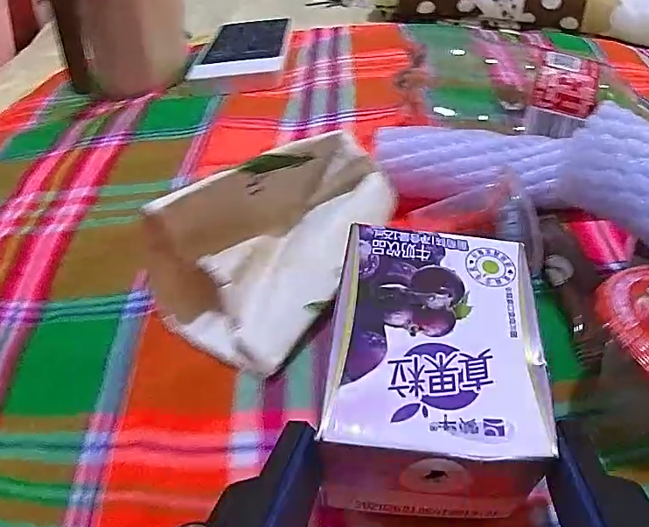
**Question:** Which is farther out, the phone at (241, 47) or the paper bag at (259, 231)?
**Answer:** The more distant is the phone.

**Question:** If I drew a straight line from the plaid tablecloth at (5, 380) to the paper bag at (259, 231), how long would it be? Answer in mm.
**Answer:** Roughly 115 mm.

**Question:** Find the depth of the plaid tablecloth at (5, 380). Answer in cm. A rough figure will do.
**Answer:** Its depth is about 18 cm.

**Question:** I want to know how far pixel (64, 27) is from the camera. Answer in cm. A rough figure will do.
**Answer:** Close to 30 cm.

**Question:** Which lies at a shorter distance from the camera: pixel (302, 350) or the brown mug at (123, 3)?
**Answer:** Pretty sure it's pixel (302, 350).

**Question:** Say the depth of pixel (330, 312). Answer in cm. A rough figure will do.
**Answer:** Roughly 19 cm from the viewpoint.

